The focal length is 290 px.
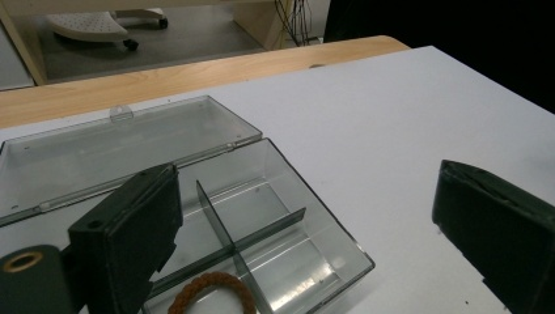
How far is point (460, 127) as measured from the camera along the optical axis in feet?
1.185

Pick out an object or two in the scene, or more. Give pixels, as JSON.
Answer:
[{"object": "brown braided ring", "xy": [214, 291]}, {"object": "clear divided box", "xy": [275, 229]}]

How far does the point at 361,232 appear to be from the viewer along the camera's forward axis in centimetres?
23.2

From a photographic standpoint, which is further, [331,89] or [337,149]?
[331,89]

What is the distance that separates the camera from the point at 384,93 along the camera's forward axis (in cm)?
39.0

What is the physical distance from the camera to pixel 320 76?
39.5cm

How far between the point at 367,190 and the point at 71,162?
251 mm

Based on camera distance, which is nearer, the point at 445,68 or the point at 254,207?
the point at 254,207

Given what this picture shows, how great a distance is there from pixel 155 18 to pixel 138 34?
186mm

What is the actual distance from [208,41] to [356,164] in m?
1.687

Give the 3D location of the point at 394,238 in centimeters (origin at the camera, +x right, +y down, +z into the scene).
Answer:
(9.6, 6.7, 23.2)

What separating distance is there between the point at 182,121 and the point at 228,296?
0.575ft

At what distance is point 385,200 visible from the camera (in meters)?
0.259

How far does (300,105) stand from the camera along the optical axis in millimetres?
341

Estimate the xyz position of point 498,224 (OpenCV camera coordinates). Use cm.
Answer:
(5.4, 1.6, 6.8)

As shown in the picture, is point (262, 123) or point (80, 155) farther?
point (262, 123)

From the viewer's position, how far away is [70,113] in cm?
30.6

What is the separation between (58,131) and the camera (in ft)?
0.829
